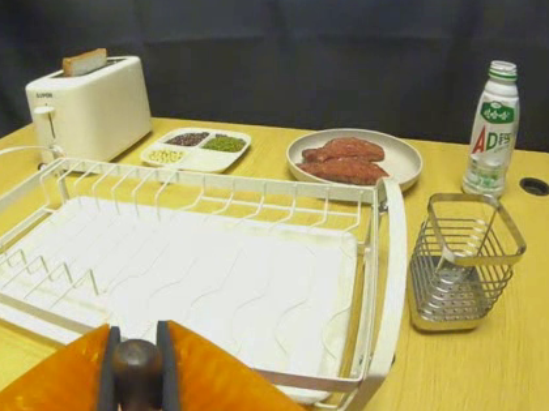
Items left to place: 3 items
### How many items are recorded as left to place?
There are 3 items left to place.

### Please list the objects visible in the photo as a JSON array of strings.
["toaster", "slice of bread", "divided dish", "plate", "reddish-brown food items", "bottle", "wire basket", "dish rack", "table", "dark backdrop", "orange gripper fingers"]

### How far from the camera would you say the grey plate @ (403, 166) is, in mm?
631 mm.

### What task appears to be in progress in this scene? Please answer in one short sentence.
The gripper appears to be positioned for handling kitchen items on a table, although the exact task is not clear.

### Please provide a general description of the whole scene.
A wooden table stands before a dark backdrop and holds an empty white dish rack, with an empty metal wire basket to its right. Behind the rack are a white toaster holding bread, a divided dish of small beans or grains, a plate of reddish-brown food items and a white and green bottle. Orange gripper fingers are visible at the bottom edge of the view.

